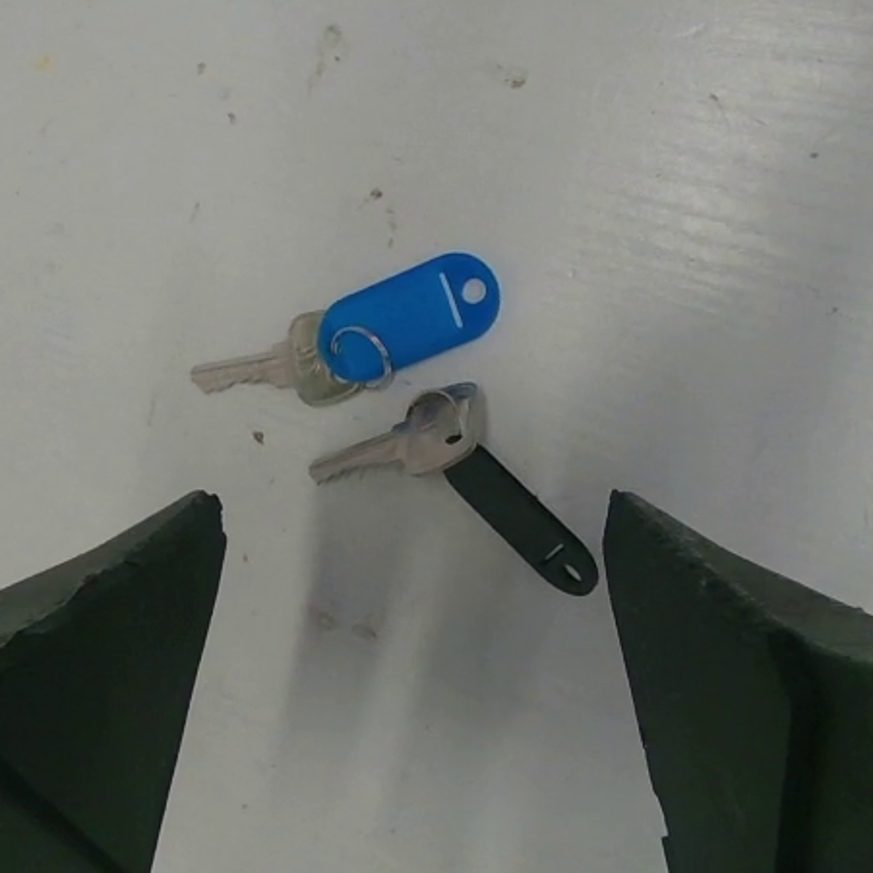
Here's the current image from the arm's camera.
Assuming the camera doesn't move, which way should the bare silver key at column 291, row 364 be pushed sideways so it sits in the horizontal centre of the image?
right

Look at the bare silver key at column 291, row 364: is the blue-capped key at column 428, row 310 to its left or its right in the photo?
right

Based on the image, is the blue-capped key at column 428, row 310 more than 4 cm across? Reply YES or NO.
NO

